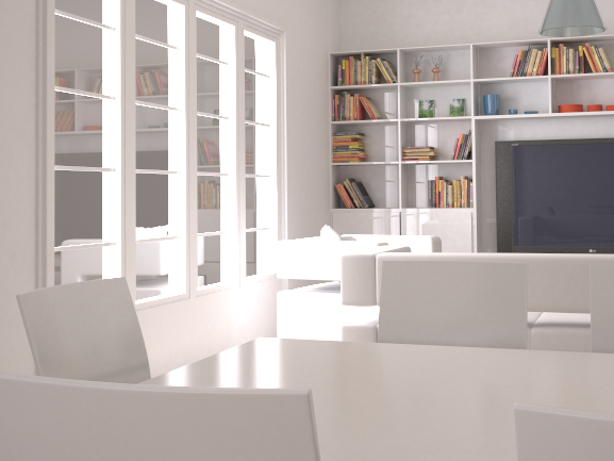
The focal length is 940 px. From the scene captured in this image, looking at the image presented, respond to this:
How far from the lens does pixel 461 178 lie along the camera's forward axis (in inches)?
334

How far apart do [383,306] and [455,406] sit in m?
1.19

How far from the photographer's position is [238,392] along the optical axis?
43.1 inches

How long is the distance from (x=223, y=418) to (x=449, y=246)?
7458 millimetres

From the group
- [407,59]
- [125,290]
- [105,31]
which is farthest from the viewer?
[407,59]

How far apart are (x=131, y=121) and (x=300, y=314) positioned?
1.83m

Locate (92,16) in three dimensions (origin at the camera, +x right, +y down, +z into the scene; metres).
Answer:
(-1.17, -1.16, 5.04)

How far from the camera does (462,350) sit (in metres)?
2.60

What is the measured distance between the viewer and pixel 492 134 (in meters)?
8.57

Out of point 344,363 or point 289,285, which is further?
point 289,285

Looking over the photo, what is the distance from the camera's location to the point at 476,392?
206cm

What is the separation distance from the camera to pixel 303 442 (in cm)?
111

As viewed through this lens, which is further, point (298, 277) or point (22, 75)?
point (298, 277)

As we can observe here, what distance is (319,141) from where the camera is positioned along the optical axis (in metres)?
8.52

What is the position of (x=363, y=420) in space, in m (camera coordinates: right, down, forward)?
(0.11, 0.36, 1.82)

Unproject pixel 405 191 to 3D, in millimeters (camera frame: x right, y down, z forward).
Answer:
(916, -367, 8750)

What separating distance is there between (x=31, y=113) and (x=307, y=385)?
2.83m

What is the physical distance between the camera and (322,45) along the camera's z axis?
28.2 ft

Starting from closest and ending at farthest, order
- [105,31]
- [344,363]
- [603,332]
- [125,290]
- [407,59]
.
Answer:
[344,363]
[125,290]
[603,332]
[105,31]
[407,59]

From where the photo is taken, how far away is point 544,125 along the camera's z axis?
8413 mm

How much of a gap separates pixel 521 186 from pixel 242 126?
9.44 feet

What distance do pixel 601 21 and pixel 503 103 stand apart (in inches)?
88.7

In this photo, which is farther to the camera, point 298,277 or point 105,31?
point 298,277
